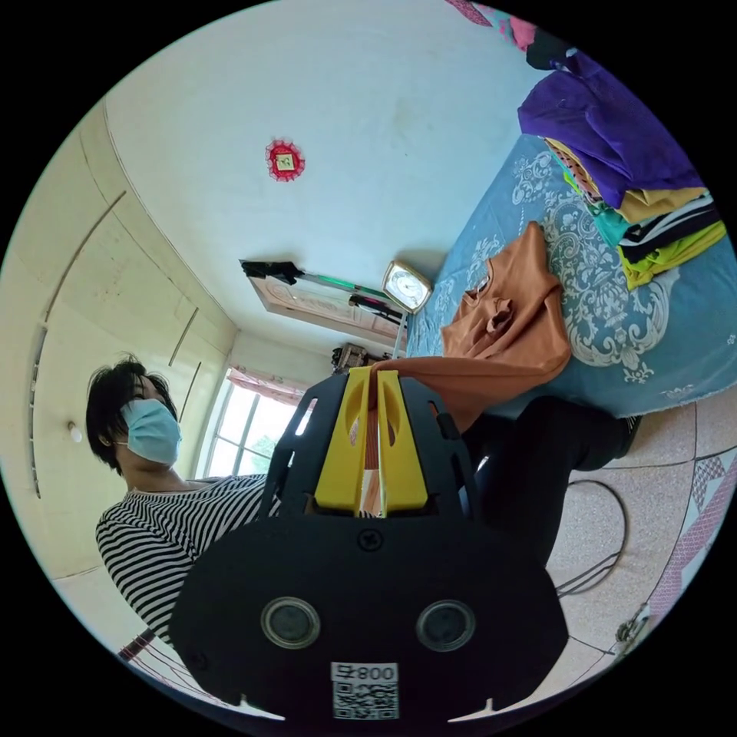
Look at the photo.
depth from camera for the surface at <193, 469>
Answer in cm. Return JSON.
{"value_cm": 368}
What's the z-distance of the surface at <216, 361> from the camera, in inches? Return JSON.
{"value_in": 158}
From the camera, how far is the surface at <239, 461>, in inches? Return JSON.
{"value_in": 165}
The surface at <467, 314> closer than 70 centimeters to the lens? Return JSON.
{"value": false}
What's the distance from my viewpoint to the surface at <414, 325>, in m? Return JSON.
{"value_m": 2.08}
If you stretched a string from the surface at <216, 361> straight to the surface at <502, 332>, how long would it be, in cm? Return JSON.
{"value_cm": 514}
